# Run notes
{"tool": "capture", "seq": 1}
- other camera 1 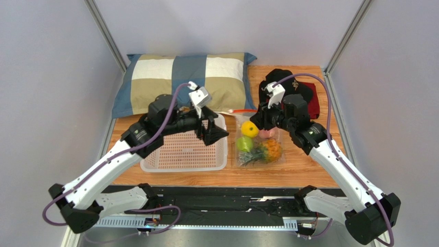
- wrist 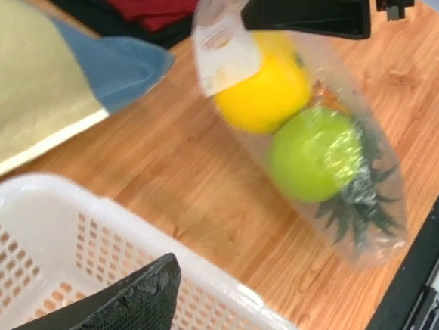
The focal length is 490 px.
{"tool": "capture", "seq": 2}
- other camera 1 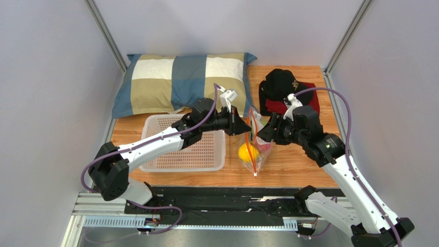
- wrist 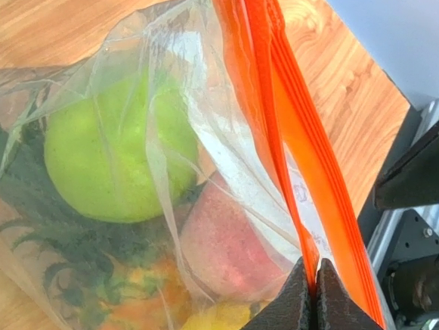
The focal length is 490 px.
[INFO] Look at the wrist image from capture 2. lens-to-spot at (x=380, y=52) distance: 26 inches.
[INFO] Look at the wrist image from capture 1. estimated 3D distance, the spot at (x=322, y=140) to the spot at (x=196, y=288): 6 inches.
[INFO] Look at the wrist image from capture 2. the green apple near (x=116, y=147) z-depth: 9 inches.
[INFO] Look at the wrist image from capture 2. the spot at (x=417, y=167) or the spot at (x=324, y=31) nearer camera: The spot at (x=417, y=167).
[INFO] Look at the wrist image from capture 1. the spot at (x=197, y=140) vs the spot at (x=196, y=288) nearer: The spot at (x=196, y=288).
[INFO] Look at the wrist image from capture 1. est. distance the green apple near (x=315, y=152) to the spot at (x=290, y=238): 6 inches.
